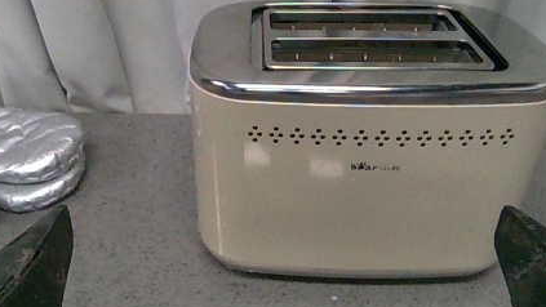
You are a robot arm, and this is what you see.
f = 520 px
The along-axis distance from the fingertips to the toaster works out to 8 inches.
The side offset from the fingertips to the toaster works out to 3 inches right.
